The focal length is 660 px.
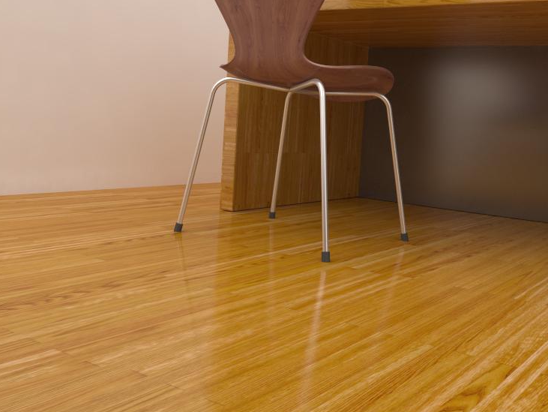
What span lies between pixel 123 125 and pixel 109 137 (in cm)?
7

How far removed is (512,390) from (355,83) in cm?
88

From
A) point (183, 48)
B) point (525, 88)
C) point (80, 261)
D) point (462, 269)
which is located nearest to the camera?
point (80, 261)

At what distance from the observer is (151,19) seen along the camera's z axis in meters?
2.34

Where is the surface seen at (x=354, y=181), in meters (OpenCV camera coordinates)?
(0.30, -0.09, 2.46)

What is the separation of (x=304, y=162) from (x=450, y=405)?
5.09ft

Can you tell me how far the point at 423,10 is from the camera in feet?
5.16

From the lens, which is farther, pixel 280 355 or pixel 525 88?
pixel 525 88

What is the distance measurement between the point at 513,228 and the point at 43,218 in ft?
4.23

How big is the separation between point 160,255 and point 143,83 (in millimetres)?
1203

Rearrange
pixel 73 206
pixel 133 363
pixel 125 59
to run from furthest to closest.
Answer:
pixel 125 59 > pixel 73 206 > pixel 133 363

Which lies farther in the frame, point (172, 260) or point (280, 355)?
point (172, 260)

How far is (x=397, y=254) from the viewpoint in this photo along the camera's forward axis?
1438 mm

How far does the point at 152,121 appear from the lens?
7.89 ft

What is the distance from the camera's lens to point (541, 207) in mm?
2089

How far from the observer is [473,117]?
2.20 m

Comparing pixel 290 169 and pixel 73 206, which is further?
pixel 290 169

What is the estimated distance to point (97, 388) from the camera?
2.21 ft

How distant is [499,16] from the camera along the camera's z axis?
159cm

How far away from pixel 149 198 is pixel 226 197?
12.3 inches

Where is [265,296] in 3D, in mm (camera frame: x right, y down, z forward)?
(-12, 140, 1043)

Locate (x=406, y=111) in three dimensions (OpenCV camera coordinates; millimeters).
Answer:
(475, -338, 2347)

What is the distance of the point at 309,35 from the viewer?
6.93 feet
